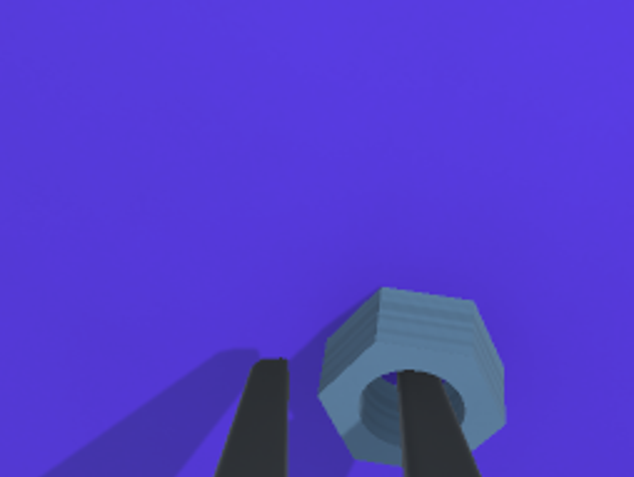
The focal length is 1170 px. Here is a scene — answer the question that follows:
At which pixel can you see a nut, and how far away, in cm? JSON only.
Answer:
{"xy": [410, 345], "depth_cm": 13.2}

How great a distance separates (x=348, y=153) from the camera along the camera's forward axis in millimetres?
130

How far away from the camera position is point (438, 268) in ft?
0.45

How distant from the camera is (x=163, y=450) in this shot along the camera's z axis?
0.528ft

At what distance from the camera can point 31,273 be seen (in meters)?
0.14

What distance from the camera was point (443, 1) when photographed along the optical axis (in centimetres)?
11.8

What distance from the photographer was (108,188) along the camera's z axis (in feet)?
0.45

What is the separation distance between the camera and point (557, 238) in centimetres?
13.3
